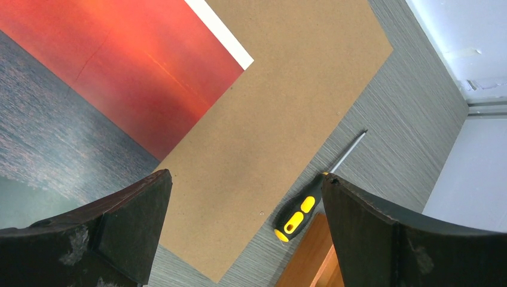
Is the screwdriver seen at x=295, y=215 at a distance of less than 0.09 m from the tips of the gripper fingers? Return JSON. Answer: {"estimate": false}
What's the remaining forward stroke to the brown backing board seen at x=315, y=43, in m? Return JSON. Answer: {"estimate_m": 0.225}
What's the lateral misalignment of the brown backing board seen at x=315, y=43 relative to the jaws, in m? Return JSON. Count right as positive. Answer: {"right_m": 0.086}
